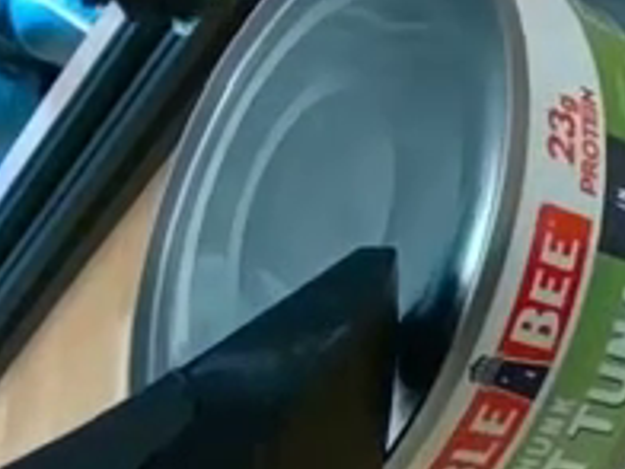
Determine the distance from the spot at pixel (129, 132) to the silver-lidded tuna tin seen at (476, 244).
(A) 0.143 meters (B) 0.301 meters (C) 1.329 meters (D) 0.633 meters
Answer:
B
Determine the distance from the spot at pixel (202, 298) to the spot at pixel (320, 346).
(A) 0.050 meters (B) 0.035 meters (C) 0.099 meters (D) 0.070 meters
Answer:
D
Determine the distance from the spot at pixel (17, 23) to the spot at pixel (365, 441).
(A) 2.077 meters (B) 4.126 meters
Answer:
A
